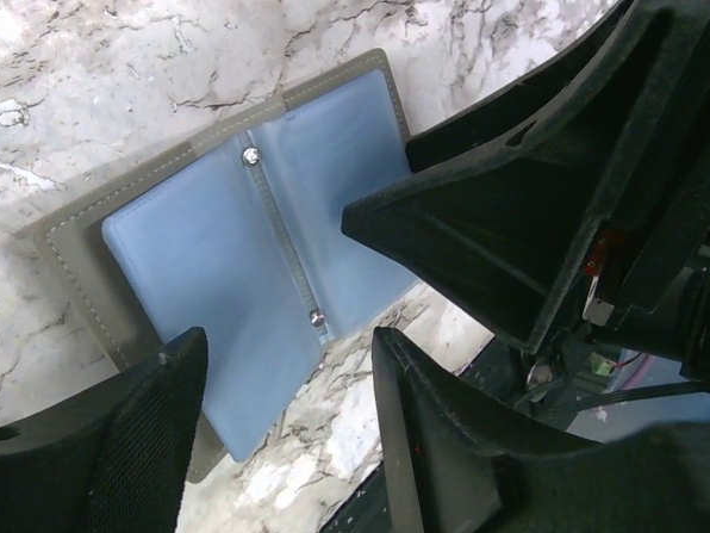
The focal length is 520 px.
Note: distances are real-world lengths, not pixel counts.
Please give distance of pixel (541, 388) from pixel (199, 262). 0.274 meters
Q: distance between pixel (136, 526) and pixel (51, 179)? 0.108 meters
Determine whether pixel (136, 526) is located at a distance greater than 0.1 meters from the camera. no
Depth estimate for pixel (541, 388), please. 0.356 meters
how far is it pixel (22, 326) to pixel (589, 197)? 0.164 meters
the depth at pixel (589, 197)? 0.138 meters
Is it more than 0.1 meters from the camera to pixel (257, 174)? yes
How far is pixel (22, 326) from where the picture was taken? 0.145 meters
